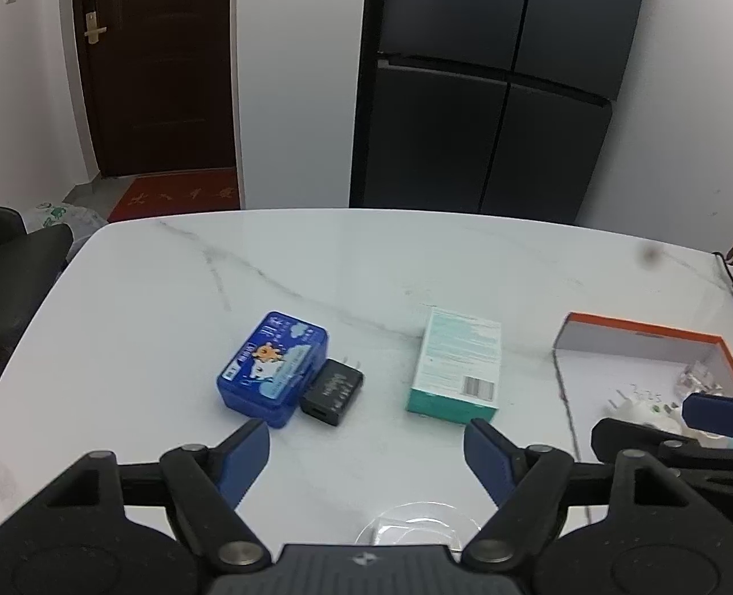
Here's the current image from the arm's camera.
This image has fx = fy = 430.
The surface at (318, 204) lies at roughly 1.36 m from the camera.
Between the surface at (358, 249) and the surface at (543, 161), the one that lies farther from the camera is the surface at (543, 161).
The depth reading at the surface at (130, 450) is 0.28 m.
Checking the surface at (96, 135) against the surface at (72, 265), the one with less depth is the surface at (72, 265).
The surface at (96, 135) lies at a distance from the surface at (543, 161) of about 2.20 m.
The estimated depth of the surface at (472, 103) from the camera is 1.18 m.
